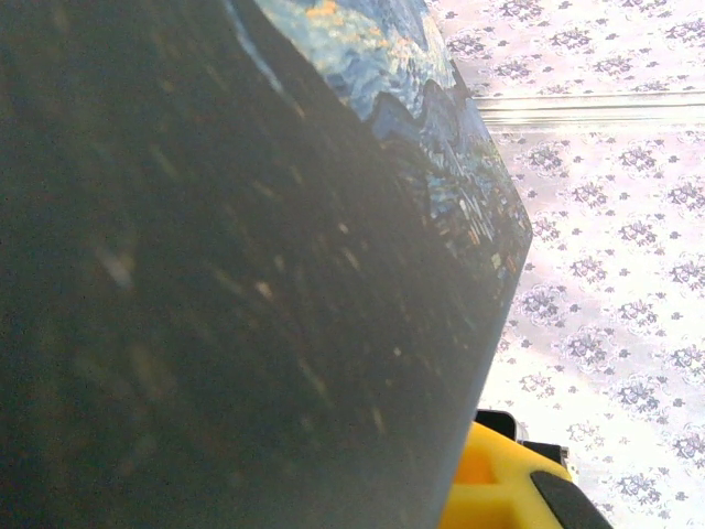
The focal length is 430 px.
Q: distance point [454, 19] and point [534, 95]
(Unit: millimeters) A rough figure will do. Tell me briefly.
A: Point [454, 19] and point [534, 95] sit about 199 mm from each other.
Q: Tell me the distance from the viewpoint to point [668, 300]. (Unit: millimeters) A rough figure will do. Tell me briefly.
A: The camera sees point [668, 300] at a depth of 572 mm.
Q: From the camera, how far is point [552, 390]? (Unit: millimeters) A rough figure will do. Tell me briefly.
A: The camera is separated from point [552, 390] by 580 mm.
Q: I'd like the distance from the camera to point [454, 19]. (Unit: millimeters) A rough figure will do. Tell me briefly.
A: The z-distance from the camera to point [454, 19] is 513 mm.
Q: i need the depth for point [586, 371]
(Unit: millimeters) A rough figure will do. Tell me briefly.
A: The photo places point [586, 371] at a depth of 574 mm.
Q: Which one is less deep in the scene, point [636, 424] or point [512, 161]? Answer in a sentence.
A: In this photo, of point [636, 424] and point [512, 161], the one closer to the camera is point [636, 424].
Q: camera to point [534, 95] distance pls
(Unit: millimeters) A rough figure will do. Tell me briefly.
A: The photo places point [534, 95] at a depth of 637 mm.
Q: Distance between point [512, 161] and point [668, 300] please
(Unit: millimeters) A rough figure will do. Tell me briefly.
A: Straight-line distance, point [512, 161] to point [668, 300]: 288 mm.
